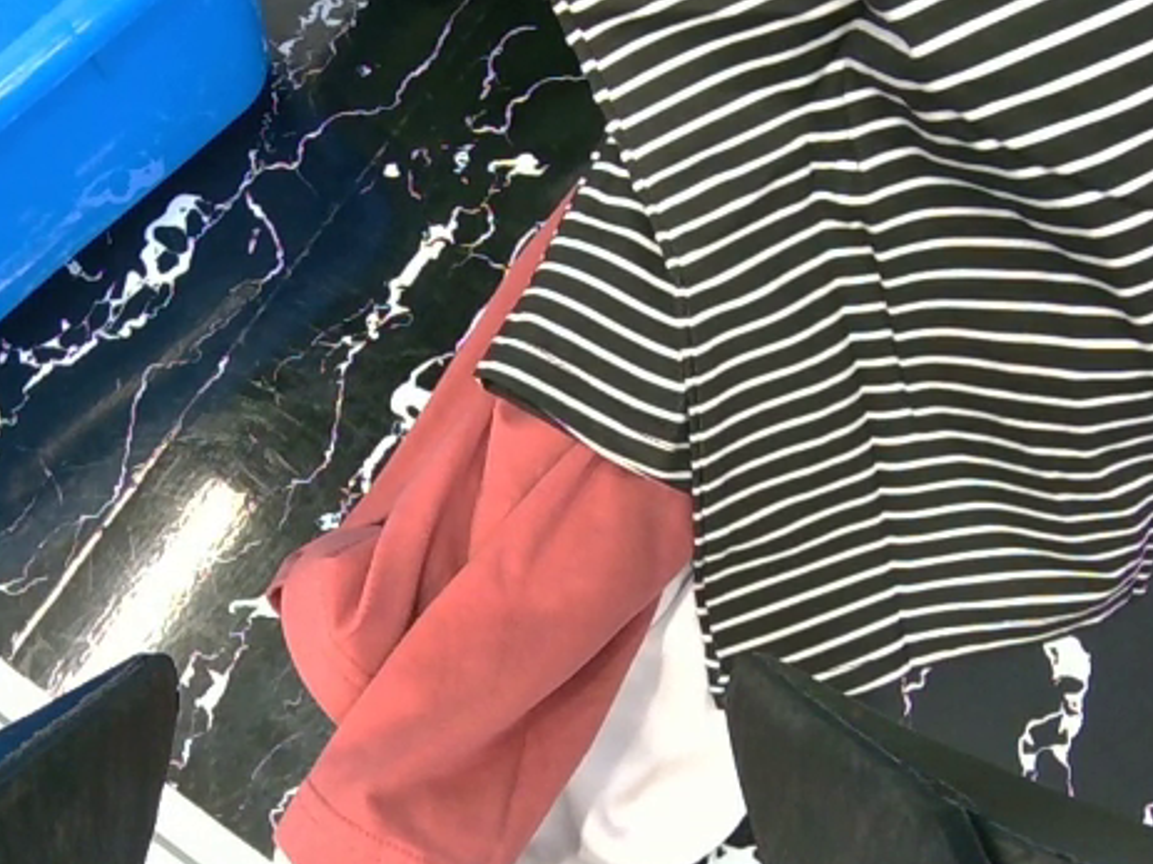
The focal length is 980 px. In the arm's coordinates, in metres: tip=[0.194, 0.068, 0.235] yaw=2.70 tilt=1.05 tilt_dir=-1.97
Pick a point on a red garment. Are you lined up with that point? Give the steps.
Red garment: at (464, 626)
Spot straight below the gripper: (490, 702)
Error right in the image ≈ -0.008 m
Error up in the image ≈ 0.025 m
Image right, in the arm's axes = (cos(yaw), sin(yaw)) = (cos(2.70), sin(2.70)) = (-0.904, 0.427)
Image up, in the arm's axes = (-sin(yaw), cos(yaw)) = (-0.427, -0.904)
Move = error right × image right + error up × image up = -0.008 × (-0.904, 0.427) + 0.025 × (-0.427, -0.904) = (-0.003, -0.026) m
Goal = tip + move = (0.194, 0.068) + (-0.003, -0.026) = (0.191, 0.042) m
Length of the move = √((-0.003)² + (-0.026)²) = 0.026 m
Lined up (within 0.02 m)? 0.026 ≥ 0.02, so no
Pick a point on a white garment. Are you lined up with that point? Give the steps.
White garment: at (653, 800)
Spot straight below the gripper: (490, 702)
Error right in the image ≈ 0.056 m
Error up in the image ≈ -0.035 m
Image right, in the arm's axes = (cos(yaw), sin(yaw)) = (cos(2.70), sin(2.70)) = (-0.904, 0.427)
Image up, in the arm's axes = (-sin(yaw), cos(yaw)) = (-0.427, -0.904)
Move = error right × image right + error up × image up = 0.056 × (-0.904, 0.427) + (-0.035) × (-0.427, -0.904) = (-0.036, 0.056) m
Goal = tip + move = (0.194, 0.068) + (-0.036, 0.056) = (0.158, 0.124) m
Length of the move = √((-0.036)² + 0.056²) = 0.067 m
Lined up (within 0.02 m)? 0.067 ≥ 0.02, so no
